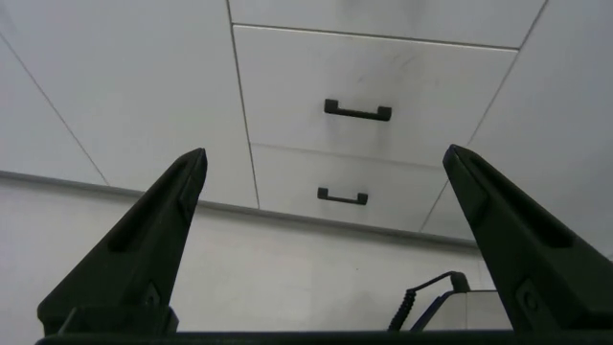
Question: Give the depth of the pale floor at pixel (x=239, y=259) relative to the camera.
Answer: approximately 29.9 inches

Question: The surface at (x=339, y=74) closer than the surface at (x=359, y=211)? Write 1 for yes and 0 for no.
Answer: 1

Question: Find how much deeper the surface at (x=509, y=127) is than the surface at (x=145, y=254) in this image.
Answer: approximately 15.7 inches

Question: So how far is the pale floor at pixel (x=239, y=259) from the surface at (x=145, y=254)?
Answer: approximately 28.2 inches

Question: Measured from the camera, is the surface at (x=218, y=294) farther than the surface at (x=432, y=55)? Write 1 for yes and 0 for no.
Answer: 1

